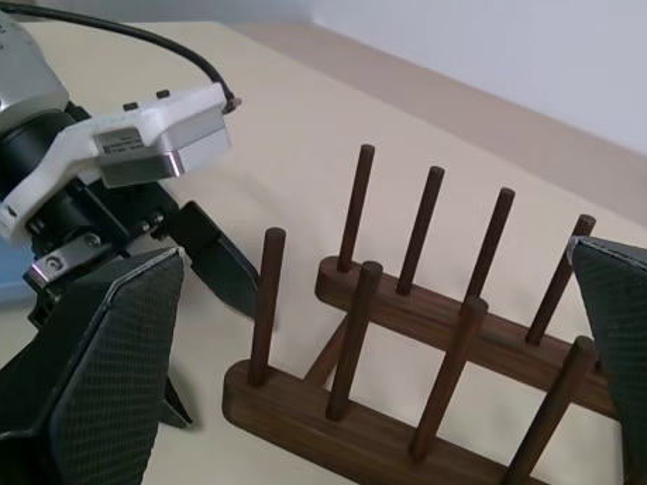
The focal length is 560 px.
Can the camera see the rack right now?
yes
What's the straight distance from the spot at x=341, y=375 over to the spot at x=200, y=123, in centimetres?
around 11 centimetres
